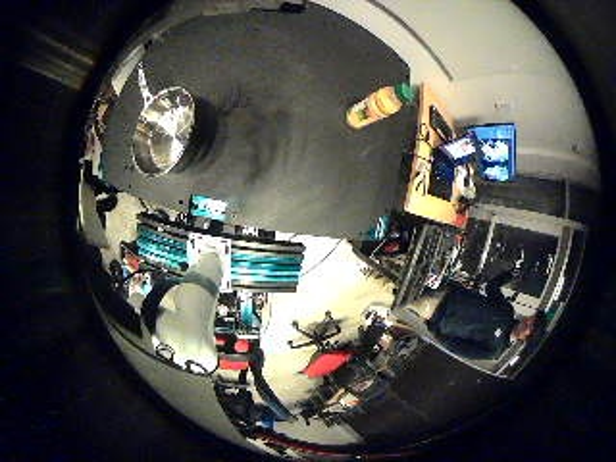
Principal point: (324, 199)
1. Quick one: how much further out is the surface at (359, 322) than the yellow-orange bottle at pixel (378, 106)? Reply in plain English.
1.450 m behind.
2. Is the surface at (235, 108) or is the surface at (366, 87) the farther one from the camera? Reply in plain English.
Probably the surface at (366, 87).
3. Tell me the distance from the viewpoint to the surface at (387, 102). Reply in plain English.
The depth is 0.270 m.
